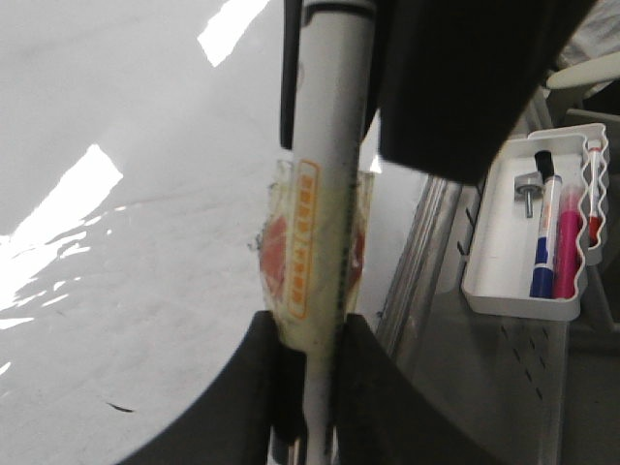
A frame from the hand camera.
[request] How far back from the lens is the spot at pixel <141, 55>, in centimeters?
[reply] 28.0
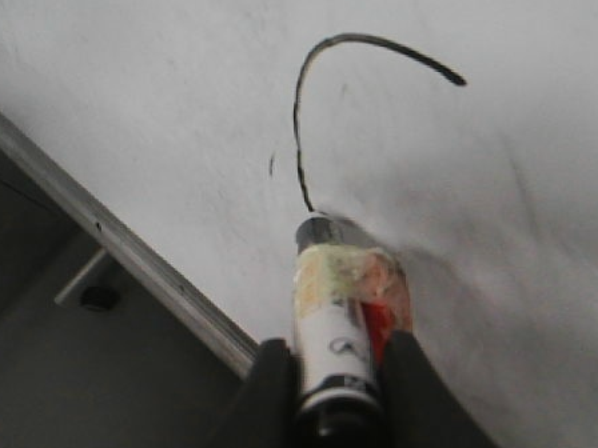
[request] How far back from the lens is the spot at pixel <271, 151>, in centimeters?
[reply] 23.4
